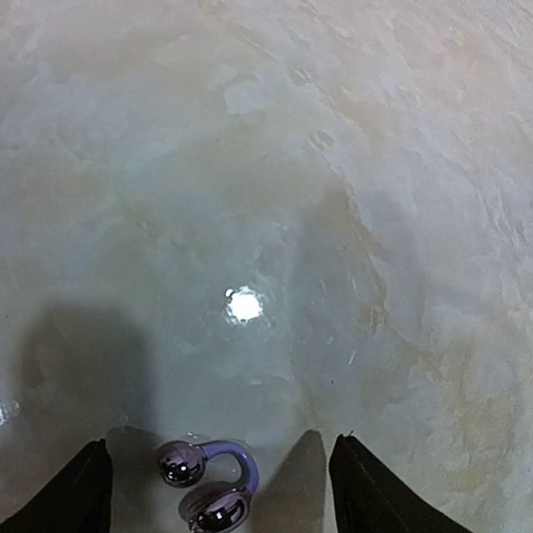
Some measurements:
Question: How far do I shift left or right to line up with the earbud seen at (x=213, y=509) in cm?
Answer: left 0.2 cm

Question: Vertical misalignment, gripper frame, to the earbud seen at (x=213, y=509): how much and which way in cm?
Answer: down 0.8 cm

